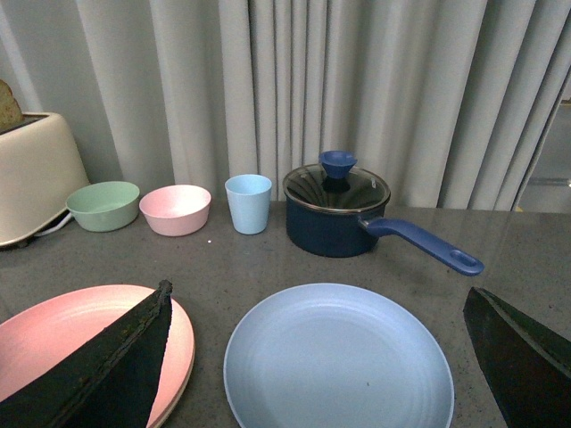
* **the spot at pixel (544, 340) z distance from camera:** 75 mm
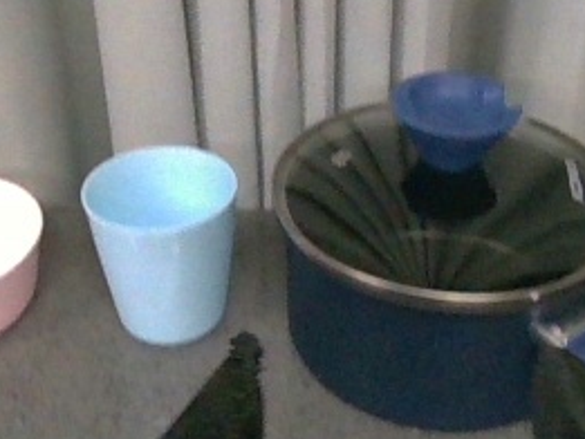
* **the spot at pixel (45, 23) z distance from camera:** 534 mm
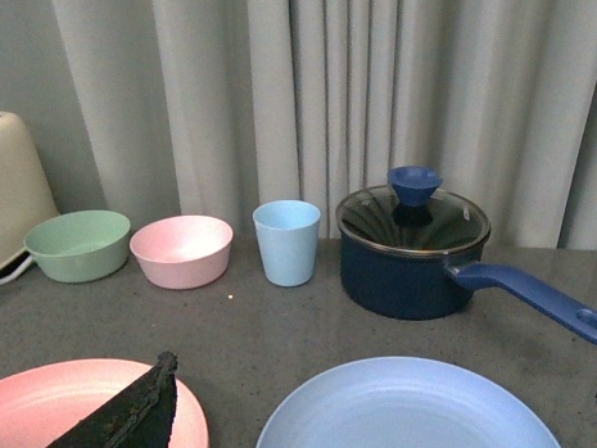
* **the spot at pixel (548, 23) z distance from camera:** 580 mm
